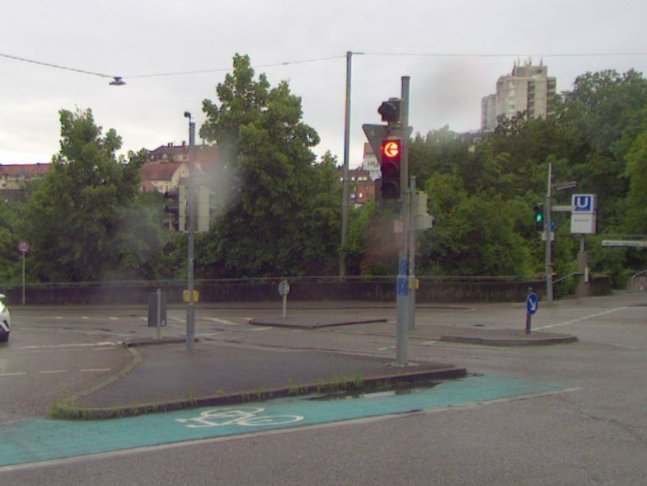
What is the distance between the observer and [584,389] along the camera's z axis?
10204 mm

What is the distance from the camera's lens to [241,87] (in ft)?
118

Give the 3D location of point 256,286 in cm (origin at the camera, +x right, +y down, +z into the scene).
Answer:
(-280, 174, 3377)

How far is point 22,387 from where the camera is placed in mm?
9879

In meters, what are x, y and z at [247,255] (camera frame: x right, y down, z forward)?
(-3.26, 0.52, 34.66)

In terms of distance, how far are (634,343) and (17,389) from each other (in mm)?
10308

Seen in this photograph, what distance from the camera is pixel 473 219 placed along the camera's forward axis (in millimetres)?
31261

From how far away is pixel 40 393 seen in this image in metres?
9.37

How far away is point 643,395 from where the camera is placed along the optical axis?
10037 mm

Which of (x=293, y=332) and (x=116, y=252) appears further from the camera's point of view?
(x=116, y=252)

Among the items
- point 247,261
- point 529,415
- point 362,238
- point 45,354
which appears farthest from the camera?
point 247,261

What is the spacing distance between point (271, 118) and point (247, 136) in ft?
6.87

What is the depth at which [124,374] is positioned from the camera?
10.5m

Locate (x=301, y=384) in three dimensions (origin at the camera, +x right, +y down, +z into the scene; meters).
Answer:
(-0.29, 1.62, 9.82)

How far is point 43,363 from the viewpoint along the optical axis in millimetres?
12628

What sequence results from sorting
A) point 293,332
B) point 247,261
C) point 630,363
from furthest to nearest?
point 247,261 → point 293,332 → point 630,363

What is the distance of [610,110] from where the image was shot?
88.0m

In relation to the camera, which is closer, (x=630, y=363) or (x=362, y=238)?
(x=630, y=363)

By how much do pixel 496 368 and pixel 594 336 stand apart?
495cm

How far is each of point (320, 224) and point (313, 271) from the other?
2851 mm

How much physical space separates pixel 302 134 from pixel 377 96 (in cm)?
2363

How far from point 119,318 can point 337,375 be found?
15.3 meters

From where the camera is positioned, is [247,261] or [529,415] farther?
[247,261]
